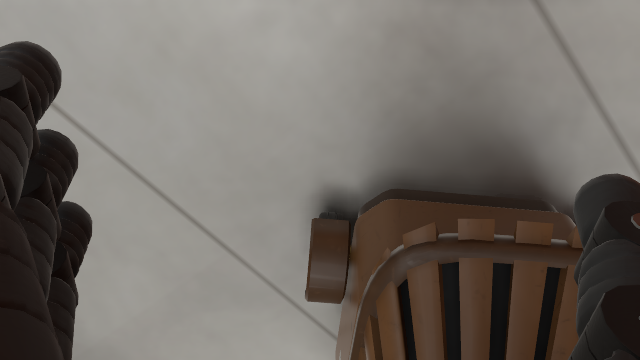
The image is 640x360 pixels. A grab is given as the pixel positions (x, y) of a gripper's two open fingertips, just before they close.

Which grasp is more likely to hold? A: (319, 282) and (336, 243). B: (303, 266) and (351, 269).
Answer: B

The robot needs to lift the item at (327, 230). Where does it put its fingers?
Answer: [[300, 262], [354, 267]]

